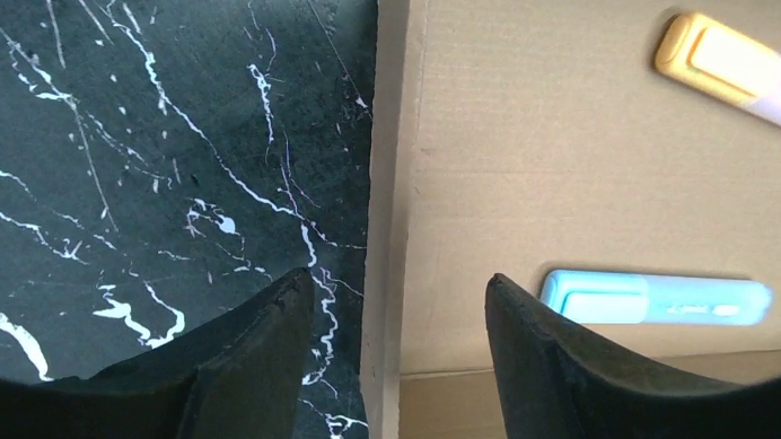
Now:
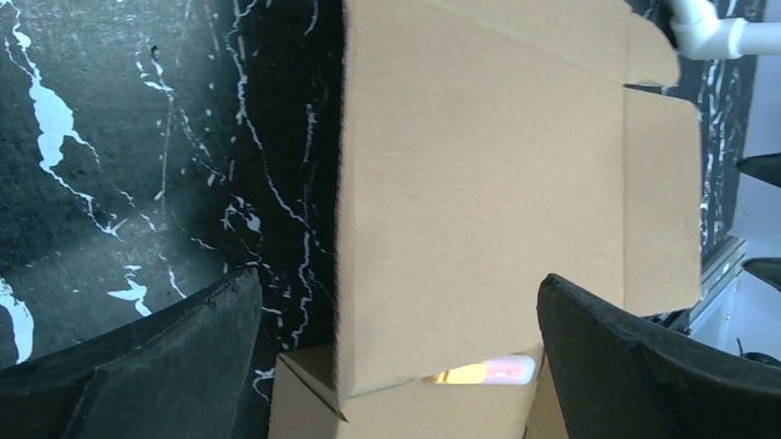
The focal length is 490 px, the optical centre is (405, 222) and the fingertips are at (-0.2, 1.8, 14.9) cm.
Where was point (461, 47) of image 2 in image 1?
out of view
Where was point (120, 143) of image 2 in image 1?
[41, 168]
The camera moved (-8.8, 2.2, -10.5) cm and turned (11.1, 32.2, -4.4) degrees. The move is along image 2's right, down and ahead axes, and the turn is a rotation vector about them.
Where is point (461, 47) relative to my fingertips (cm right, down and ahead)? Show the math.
Same point in image 1: out of view, so can't triangulate
Depth: about 25.3 cm
Right of the camera = (x - centre x) * depth / focal length = (461 - 405) * 25.3 / 490 = 2.9 cm
Down from the camera = (y - centre y) * depth / focal length = (47 - 222) * 25.3 / 490 = -9.0 cm
Offset = (right, down, depth) - fingertips = (2.9, -9.0, 25.3) - (-0.2, 1.8, 14.9) = (3.1, -10.8, 10.4) cm
If I closed now, would that point be between the fingertips? no
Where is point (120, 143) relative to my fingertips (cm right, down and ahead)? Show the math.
Same point in image 1: (41, 168)
Lens distortion: small
Without the rotation = (41, 168) rotated by (-11.1, -32.2, 4.4) degrees = (-823, 180)
Disparity in x = -823 - 120 = -943 px
Pixels from centre = -823 - 405 = -1228 px
Depth = (focal length * move right - pixels from centre * move ahead) / disparity = (490 * (-8.8) - (-1228) * (-10.5)) / (-943) = (-4312 - 12894) / (-943) = -17206 / (-943) = 18.2 cm
Right of the camera = (x - centre x) * depth / focal length = (120 - 405) * 18.2 / 490 = -10.6 cm
Down from the camera = (y - centre y) * depth / focal length = (143 - 222) * 18.2 / 490 = -2.9 cm
Offset = (right, down, depth) - fingertips = (-10.6, -2.9, 18.2) - (-0.2, 1.8, 14.9) = (-10.4, -4.7, 3.3) cm
If I closed now, would that point be between the fingertips? no
